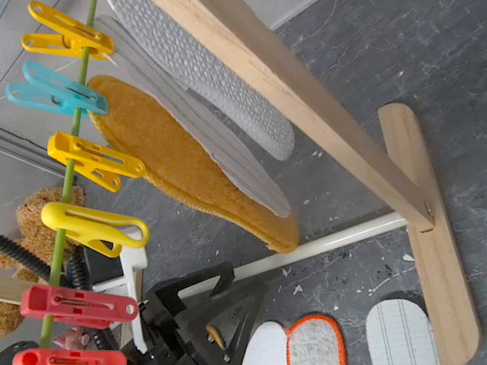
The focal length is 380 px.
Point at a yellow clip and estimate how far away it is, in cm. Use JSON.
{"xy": [89, 225], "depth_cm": 21.2}
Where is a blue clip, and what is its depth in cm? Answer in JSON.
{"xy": [52, 93], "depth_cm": 21.7}
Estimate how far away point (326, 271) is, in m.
0.38
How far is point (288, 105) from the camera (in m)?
0.18
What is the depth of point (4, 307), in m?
0.65
